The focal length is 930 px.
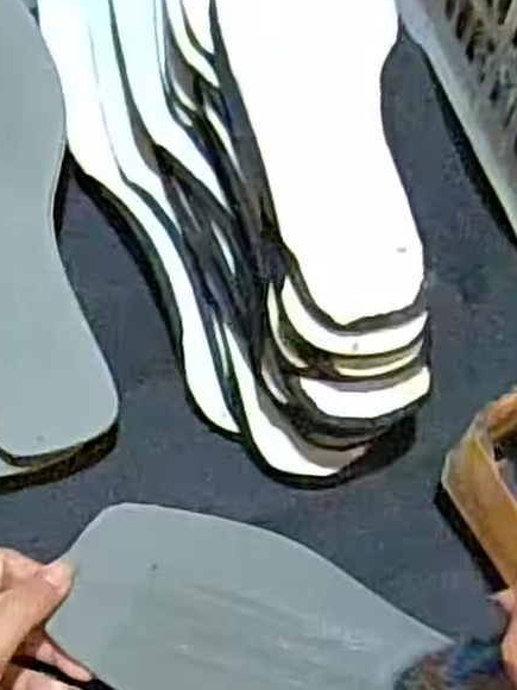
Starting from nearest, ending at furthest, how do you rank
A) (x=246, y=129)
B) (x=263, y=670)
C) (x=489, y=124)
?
(x=263, y=670)
(x=246, y=129)
(x=489, y=124)

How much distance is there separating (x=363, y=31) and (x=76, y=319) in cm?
19.2

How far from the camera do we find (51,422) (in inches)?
15.85

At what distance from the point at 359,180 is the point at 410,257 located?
44mm

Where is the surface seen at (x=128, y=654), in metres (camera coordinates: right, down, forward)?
(-0.054, 0.130, 0.378)

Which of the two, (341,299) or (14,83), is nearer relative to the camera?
(341,299)

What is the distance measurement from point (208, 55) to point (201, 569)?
0.764 feet

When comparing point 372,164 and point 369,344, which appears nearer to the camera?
point 369,344

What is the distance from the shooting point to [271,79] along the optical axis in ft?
1.444

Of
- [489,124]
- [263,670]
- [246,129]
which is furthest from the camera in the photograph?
[489,124]

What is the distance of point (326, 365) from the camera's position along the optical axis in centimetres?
38.7

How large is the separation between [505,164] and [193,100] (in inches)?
6.49

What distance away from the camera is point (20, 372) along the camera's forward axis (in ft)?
1.355

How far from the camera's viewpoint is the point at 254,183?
0.423m

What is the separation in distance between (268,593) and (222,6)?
270 mm

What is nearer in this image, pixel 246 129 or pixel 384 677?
pixel 384 677

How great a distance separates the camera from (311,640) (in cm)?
39.0

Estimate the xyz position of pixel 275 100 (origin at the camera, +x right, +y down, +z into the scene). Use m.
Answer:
(0.007, -0.108, 0.435)

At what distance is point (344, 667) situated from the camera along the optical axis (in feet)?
1.267

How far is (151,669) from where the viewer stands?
0.377 meters

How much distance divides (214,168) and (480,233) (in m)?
0.155

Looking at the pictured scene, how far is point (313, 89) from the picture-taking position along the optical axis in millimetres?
442

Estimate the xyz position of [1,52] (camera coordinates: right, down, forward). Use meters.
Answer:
(-0.125, -0.141, 0.464)
